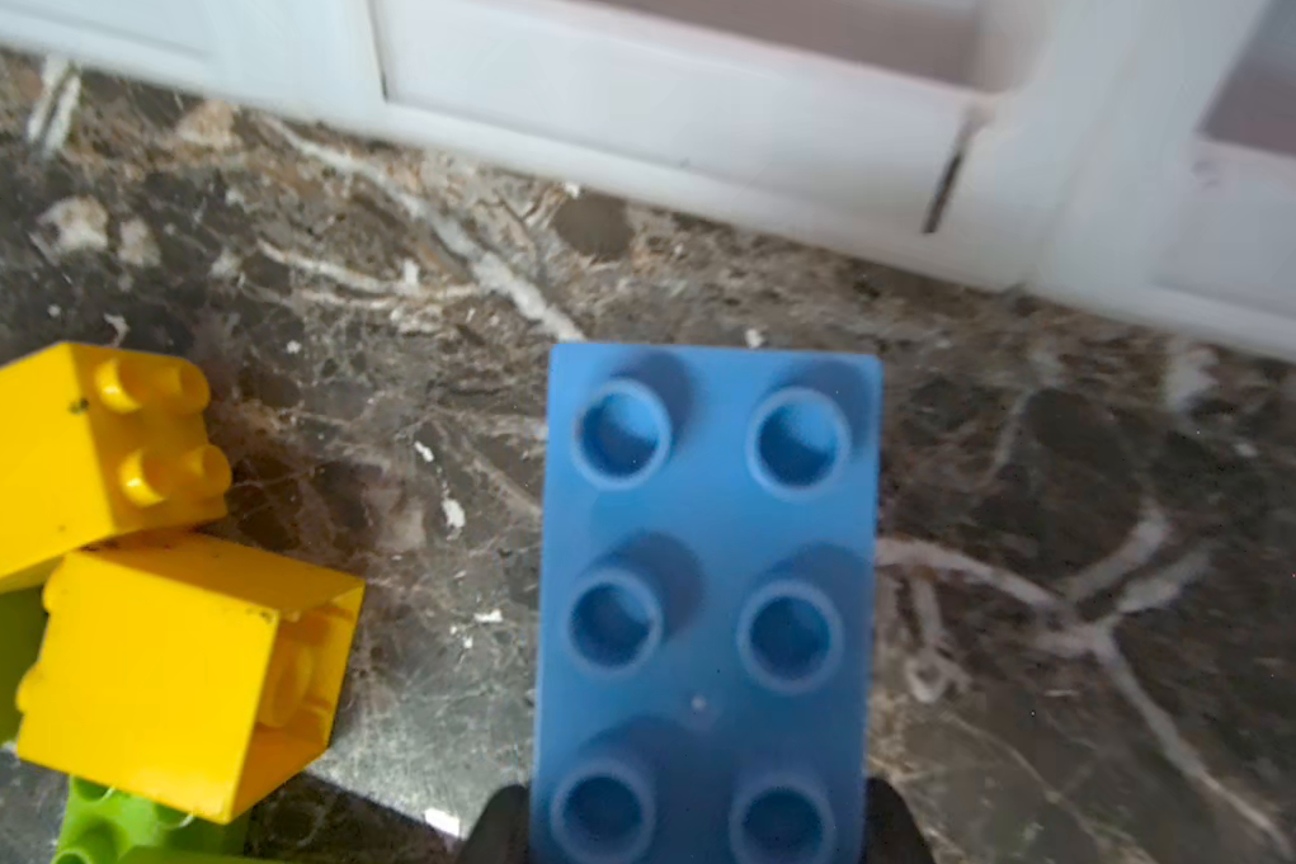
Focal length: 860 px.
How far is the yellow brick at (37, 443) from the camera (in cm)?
14.0
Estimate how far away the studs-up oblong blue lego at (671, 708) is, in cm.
8.1
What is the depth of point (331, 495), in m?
0.17
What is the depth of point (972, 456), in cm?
16.0
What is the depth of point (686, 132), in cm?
13.2
